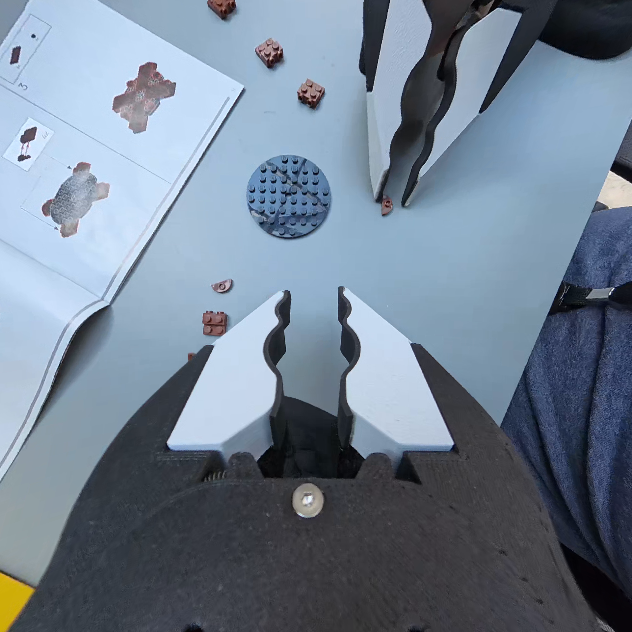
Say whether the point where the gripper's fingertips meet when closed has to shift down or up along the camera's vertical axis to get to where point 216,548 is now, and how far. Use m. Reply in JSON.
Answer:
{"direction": "down", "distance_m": 0.053}

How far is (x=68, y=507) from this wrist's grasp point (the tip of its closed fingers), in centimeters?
23.7

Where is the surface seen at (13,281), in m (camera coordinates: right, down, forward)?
(-0.214, -0.025, 0.188)

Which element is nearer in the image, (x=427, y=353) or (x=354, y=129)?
(x=427, y=353)

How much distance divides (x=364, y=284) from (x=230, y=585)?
0.599 feet

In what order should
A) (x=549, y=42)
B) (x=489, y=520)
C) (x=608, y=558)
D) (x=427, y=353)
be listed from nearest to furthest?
(x=489, y=520)
(x=427, y=353)
(x=608, y=558)
(x=549, y=42)

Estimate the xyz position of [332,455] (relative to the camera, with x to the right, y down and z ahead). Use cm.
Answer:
(1.1, 9.4, 17.8)

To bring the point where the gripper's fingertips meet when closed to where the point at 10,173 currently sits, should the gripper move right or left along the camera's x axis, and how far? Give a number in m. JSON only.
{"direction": "left", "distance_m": 0.231}

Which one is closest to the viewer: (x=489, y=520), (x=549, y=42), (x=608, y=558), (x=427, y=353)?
(x=489, y=520)

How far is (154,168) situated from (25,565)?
0.993ft

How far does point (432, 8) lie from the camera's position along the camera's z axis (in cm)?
14.7

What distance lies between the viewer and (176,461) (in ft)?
0.198

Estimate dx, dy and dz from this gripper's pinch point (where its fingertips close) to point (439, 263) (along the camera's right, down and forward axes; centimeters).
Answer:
(9.6, -2.7, 5.2)

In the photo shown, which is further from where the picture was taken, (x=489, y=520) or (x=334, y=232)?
(x=334, y=232)

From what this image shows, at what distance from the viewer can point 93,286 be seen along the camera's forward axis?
0.198 metres

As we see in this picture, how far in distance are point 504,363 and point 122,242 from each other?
30.3 cm

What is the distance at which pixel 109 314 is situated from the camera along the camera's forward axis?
199 mm

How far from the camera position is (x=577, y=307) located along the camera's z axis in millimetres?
197

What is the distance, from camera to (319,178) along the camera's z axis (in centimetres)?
20.4

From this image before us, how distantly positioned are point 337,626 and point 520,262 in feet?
0.805

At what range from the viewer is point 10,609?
0.170 metres

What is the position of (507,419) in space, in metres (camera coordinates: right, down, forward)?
(0.161, 0.087, 0.222)

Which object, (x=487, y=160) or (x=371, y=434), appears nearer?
(x=371, y=434)

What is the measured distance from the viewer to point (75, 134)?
0.667 feet

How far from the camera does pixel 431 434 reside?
0.214 feet

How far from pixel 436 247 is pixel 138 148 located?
0.794ft

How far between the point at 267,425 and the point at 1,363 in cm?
24.4
